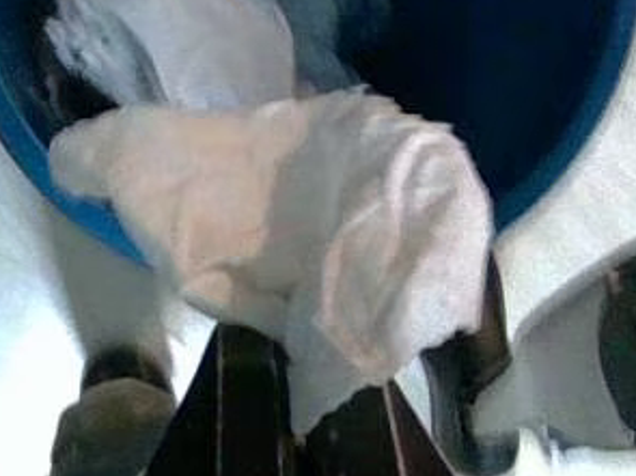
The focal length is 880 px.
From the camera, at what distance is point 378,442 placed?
0.258ft

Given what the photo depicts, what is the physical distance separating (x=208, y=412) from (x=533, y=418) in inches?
17.57

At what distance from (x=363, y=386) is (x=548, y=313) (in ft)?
1.28

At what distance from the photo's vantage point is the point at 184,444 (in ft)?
0.26

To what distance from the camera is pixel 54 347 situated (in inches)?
24.03

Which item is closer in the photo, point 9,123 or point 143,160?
point 143,160

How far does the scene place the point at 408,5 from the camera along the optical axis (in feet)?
1.77

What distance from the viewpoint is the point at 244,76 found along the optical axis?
0.45 m

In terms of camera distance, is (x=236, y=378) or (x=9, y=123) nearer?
(x=236, y=378)

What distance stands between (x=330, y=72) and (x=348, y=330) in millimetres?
454

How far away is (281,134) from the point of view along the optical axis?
0.342 ft

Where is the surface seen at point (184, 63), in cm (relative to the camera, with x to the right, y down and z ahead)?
(-6.7, -8.8, 43.5)

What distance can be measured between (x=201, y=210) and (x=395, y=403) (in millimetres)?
33

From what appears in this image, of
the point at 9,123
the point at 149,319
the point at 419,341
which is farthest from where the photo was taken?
the point at 149,319

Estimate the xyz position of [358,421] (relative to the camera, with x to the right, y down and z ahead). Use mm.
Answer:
(3, 16, 80)

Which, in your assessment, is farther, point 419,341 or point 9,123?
point 9,123

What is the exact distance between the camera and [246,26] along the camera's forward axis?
17.81 inches

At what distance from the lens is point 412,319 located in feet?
0.27

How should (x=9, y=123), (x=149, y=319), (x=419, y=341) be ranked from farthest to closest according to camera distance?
(x=149, y=319), (x=9, y=123), (x=419, y=341)

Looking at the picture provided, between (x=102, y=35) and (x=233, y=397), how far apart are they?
376 mm

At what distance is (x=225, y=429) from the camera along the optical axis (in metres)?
0.08

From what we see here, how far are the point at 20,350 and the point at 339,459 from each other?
0.57 meters

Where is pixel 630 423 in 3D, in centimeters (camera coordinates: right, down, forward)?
(13.0, 7.7, 39.3)
